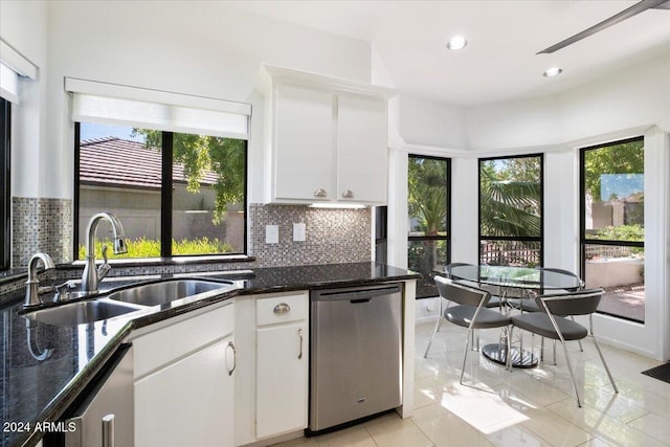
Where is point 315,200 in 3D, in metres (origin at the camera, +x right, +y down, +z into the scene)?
(-0.13, -0.16, 2.17)

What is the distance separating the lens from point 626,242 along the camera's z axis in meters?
3.27

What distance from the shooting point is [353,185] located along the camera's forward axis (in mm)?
2258

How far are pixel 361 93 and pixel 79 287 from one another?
6.80ft

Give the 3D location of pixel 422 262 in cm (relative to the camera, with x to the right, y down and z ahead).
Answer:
(116, 51, 421)

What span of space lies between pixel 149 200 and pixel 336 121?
4.66ft

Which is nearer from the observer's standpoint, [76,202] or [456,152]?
[76,202]

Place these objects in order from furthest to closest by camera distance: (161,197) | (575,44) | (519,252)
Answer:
(519,252), (575,44), (161,197)

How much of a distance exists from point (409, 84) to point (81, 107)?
3.10 meters

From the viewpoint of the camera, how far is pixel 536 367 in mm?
2809

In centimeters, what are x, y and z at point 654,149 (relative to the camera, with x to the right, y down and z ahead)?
(300, -70, 298)

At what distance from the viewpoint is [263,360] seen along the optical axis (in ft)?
5.65

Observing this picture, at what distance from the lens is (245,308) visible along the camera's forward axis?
1.70 m

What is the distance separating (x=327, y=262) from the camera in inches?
99.7

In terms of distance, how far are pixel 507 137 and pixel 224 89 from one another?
3.52 metres

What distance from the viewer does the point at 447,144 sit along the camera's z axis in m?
4.25

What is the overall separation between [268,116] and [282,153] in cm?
33

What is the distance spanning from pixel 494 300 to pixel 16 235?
12.7ft

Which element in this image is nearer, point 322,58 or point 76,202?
point 76,202

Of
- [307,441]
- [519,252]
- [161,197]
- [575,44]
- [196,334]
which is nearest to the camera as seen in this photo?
[196,334]

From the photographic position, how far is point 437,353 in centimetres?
314

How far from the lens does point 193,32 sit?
7.21 ft

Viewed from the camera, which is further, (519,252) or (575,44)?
(519,252)
